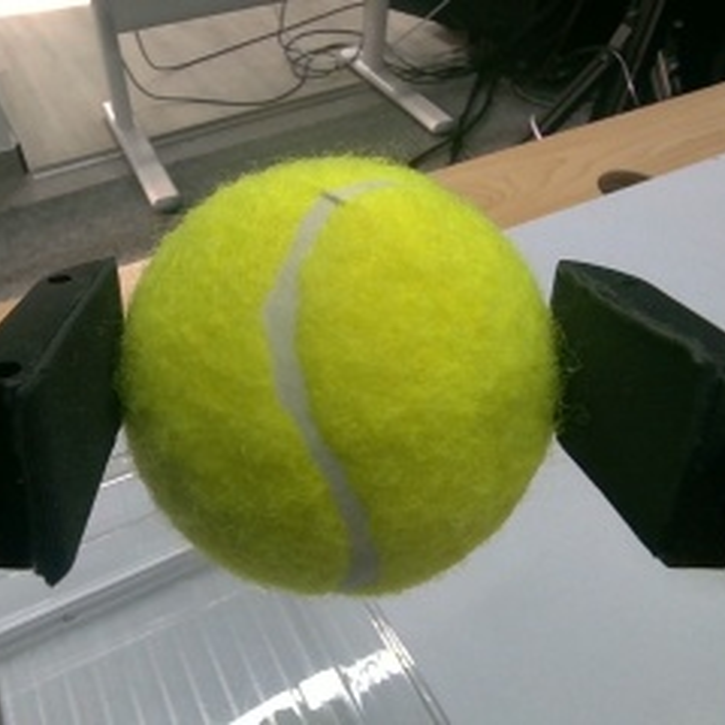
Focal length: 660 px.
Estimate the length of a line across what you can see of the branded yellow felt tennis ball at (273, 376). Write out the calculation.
Physical size ≈ 6.6 cm
Endpoints: (122, 376), (554, 376)
Apparent size = 554 − 122 = 432 px
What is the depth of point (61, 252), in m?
1.44
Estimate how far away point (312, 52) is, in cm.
210.3
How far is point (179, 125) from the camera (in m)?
1.79
